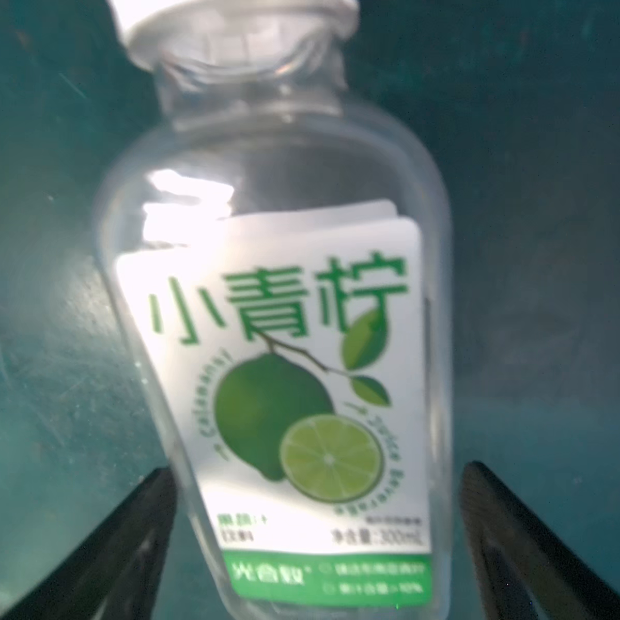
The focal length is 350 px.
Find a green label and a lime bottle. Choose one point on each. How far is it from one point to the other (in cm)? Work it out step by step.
Green label: pixel (373, 579), depth ≈ 8.8 cm
Lime bottle: pixel (277, 287), depth ≈ 6.5 cm
Offset across the image ≈ 7.3 cm
Depth offset = 8.8 − 6.5 = 2.3 cm
Distance = √(offset across the image² + depth offset²) = √(7.3² + 2.3²) = 7.7 cm
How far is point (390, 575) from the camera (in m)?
0.088
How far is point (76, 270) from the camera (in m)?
0.111
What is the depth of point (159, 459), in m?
0.138
